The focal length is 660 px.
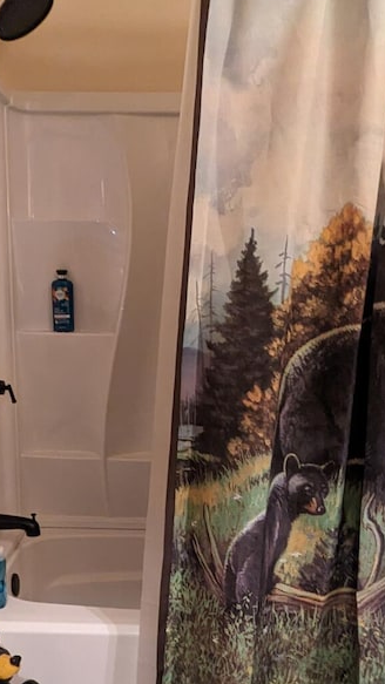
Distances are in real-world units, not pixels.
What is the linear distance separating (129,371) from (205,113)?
4.00 feet

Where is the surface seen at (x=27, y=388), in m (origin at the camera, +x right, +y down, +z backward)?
(-0.60, 0.18, -2.37)

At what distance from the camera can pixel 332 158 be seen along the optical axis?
1.37 meters

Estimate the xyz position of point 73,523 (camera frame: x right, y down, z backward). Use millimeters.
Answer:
(-444, 679, -2357)

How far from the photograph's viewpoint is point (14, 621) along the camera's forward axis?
5.15 feet

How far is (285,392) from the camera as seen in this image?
140 cm

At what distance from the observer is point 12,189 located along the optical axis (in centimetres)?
239

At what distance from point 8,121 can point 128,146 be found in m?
0.41

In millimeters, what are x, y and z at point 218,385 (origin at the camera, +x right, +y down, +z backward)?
(54, 95, -1378)

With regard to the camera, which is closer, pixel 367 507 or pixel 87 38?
pixel 367 507

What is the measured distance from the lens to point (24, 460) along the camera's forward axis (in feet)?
7.78

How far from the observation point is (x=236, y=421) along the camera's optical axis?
136 cm

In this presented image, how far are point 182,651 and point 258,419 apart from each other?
1.91 feet

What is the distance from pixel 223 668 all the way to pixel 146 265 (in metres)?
1.46

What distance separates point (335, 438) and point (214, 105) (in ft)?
2.33

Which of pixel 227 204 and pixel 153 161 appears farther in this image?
pixel 153 161

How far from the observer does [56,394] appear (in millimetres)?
2388

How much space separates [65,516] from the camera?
2386 millimetres

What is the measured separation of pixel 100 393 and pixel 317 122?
132cm

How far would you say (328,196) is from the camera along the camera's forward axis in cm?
137

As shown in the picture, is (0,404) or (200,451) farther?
(0,404)
